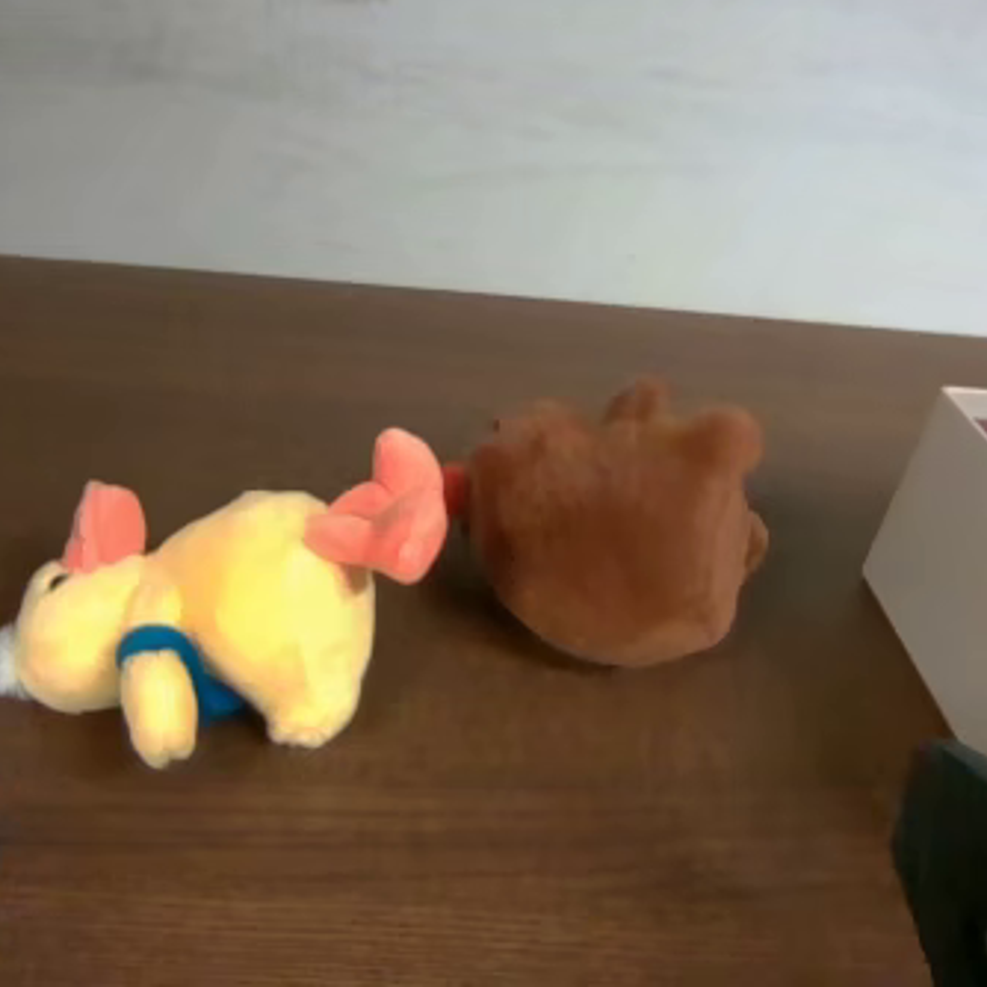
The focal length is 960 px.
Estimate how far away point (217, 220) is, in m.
0.613
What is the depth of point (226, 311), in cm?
57.6
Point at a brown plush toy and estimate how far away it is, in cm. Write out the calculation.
Position in the image: (601, 503)
Edge pixels: (467, 533), (753, 516)
Size in pixels = sqrt((753 - 467)**2 + (533 - 516)**2) = 287 px
Real size ~ 10.2 cm
Depth = focal length * real size / size in pixels = 960 * 10.2 / 287 = 34.1 cm
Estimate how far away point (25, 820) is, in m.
0.277
